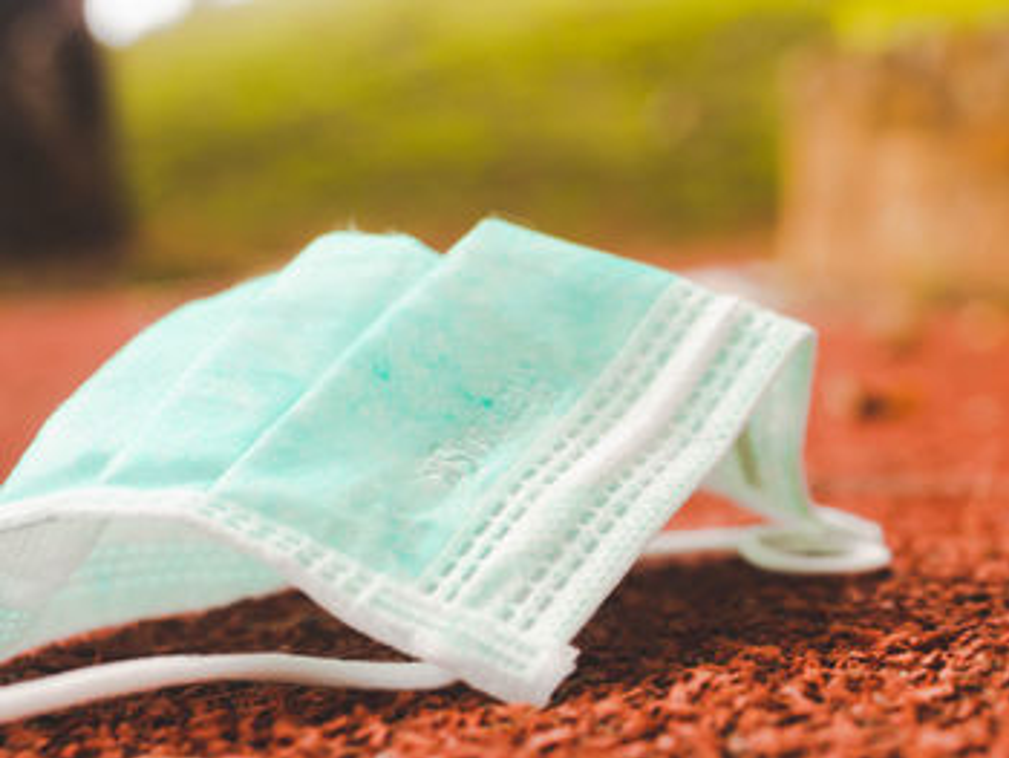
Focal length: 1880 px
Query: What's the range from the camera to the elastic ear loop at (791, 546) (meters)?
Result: 0.431
